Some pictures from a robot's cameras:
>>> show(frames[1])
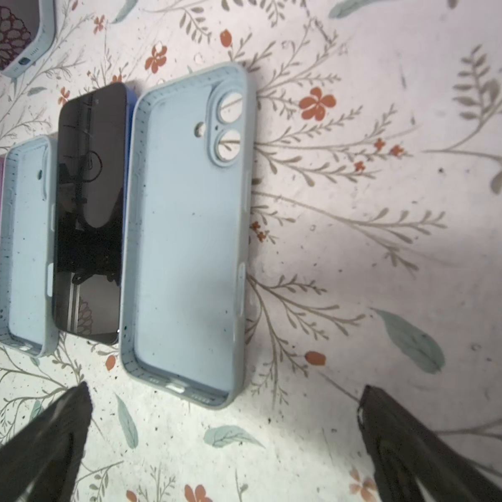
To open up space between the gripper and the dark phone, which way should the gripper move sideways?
Right
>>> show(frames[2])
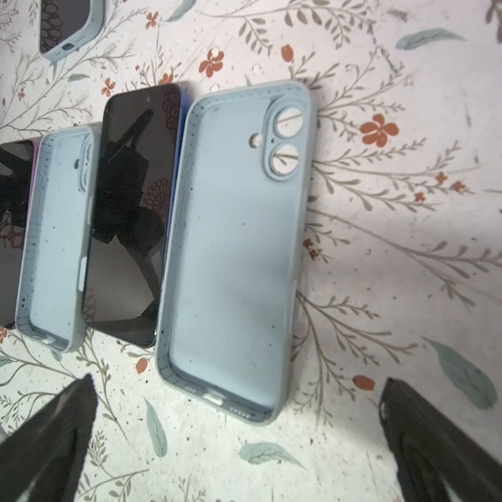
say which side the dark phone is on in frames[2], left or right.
Left
